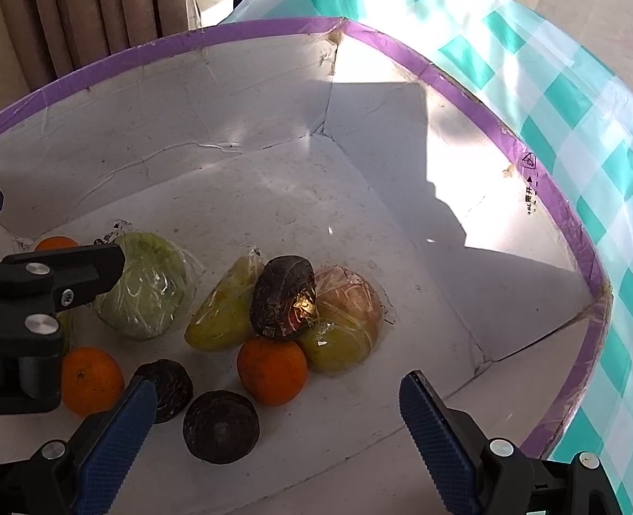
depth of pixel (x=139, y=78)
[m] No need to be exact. about 0.18 meters
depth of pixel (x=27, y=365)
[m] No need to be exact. about 0.04 meters
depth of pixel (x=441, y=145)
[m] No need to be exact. about 0.20 meters
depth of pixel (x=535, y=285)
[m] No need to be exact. about 0.16 meters
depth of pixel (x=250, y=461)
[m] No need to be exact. about 0.16 meters
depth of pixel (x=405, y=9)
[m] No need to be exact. about 0.24 meters
